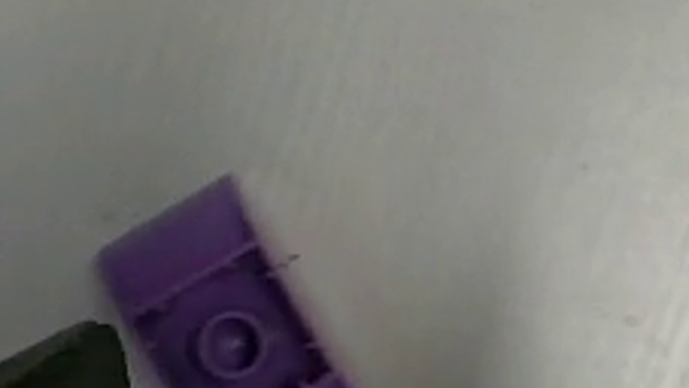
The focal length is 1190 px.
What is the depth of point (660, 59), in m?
0.257
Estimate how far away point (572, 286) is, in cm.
25.5
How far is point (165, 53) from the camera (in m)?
0.252
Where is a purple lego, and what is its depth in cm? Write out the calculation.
Position in the image: (213, 313)
Edges: (164, 387), (295, 309)
Span in the image = √((295 - 164)² + (387 - 309)²) = 152 px
Real span ≈ 2.9 cm
Depth = focal length × real span / span in the image = 1190 × 2.9 / 152 = 22.7 cm
